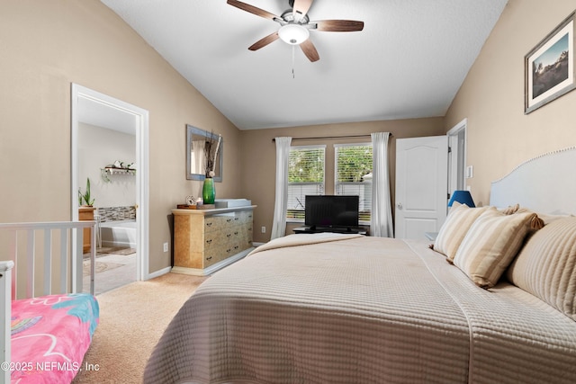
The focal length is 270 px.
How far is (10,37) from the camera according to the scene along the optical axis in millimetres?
2049

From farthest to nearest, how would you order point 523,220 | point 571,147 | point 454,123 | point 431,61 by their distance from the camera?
1. point 454,123
2. point 431,61
3. point 571,147
4. point 523,220

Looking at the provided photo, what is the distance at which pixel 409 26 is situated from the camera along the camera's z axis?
2.73 m

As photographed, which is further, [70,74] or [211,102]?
[211,102]

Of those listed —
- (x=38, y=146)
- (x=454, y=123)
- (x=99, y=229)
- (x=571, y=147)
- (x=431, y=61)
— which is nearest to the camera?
(x=571, y=147)

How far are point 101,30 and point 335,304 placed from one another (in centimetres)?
337

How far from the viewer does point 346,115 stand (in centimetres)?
458

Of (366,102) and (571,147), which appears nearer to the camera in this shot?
(571,147)

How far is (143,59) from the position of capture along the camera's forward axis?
3240 mm

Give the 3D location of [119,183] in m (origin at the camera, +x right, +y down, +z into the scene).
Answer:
(-3.64, -0.17, 5.93)

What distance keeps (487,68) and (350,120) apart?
221cm

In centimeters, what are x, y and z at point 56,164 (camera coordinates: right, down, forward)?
(-200, -24, 237)

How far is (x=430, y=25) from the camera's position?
106 inches

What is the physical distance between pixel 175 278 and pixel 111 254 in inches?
87.9

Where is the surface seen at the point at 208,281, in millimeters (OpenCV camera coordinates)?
(-366, 410, 1263)

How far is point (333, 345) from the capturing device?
0.96 meters

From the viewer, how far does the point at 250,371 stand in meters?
1.04

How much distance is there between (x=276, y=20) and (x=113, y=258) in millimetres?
4346

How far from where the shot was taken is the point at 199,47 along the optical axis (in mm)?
3268

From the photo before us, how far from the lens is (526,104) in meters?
2.03

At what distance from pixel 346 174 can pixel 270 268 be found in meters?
3.74

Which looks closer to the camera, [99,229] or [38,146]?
[38,146]

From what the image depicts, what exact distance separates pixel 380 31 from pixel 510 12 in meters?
1.07
